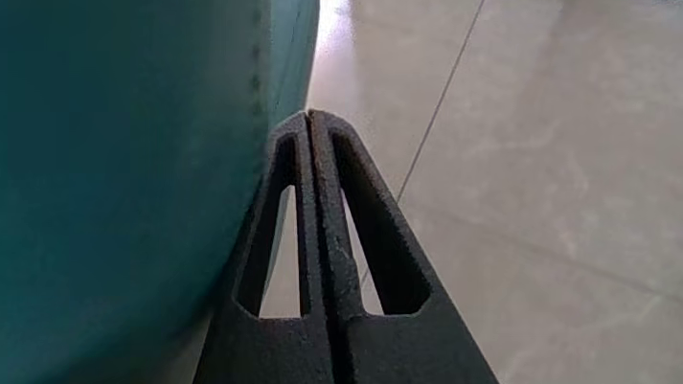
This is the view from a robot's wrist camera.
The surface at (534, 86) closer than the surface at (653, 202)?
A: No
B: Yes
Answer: A
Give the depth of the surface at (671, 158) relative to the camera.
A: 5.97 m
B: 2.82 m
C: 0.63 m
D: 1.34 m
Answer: D
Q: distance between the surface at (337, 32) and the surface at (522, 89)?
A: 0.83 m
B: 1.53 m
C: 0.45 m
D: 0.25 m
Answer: C
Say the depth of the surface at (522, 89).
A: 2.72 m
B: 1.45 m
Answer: B
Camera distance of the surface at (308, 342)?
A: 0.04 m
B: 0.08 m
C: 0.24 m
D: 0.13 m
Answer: B
